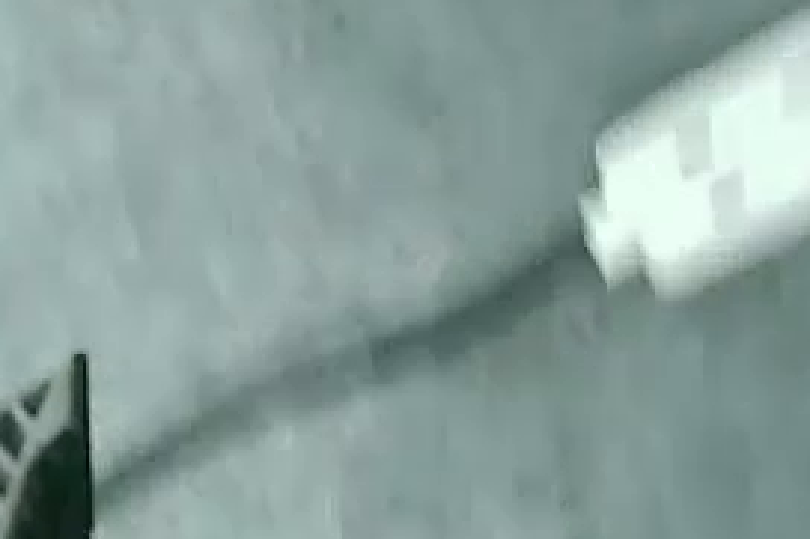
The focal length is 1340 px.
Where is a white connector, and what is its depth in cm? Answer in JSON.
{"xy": [766, 147], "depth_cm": 27.4}
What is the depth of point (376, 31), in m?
0.29
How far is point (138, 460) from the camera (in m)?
0.30
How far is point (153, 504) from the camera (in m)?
0.30
